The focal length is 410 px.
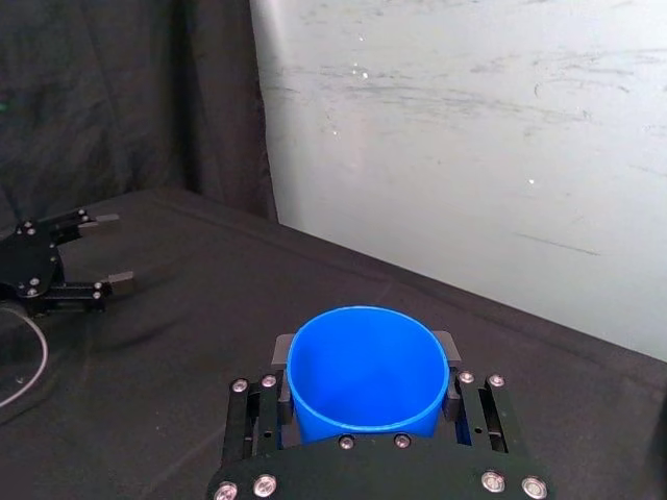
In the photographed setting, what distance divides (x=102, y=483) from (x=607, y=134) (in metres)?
0.635

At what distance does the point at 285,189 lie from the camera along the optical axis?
3.372ft

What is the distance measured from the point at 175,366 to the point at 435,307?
25.4 cm

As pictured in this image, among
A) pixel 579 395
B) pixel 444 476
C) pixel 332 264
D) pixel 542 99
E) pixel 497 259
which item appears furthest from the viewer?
pixel 497 259

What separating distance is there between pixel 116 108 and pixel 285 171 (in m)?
0.389

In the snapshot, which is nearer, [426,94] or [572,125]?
[572,125]

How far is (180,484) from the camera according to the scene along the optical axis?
26.8 cm

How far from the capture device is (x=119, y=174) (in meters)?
0.763

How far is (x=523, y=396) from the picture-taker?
31.5cm

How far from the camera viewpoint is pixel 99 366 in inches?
14.55

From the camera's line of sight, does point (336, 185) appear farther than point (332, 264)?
Yes

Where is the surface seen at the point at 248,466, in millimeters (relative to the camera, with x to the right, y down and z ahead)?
(-25, 60, 117)

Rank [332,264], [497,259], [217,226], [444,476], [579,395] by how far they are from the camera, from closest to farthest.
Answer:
[444,476] < [579,395] < [332,264] < [217,226] < [497,259]

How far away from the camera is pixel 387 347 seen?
0.607ft

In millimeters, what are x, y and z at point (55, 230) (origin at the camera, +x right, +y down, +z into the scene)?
(-246, -23, 355)

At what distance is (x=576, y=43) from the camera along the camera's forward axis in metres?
0.502

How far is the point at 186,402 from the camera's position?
32.9 cm

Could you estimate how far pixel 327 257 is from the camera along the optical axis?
0.526 meters

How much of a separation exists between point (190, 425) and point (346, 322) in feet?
0.642

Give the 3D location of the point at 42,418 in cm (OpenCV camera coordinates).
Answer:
(-23.3, 12.8, 32.1)

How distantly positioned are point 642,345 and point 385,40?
24.14 inches

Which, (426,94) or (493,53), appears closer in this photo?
(493,53)

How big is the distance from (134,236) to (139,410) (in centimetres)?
35.8
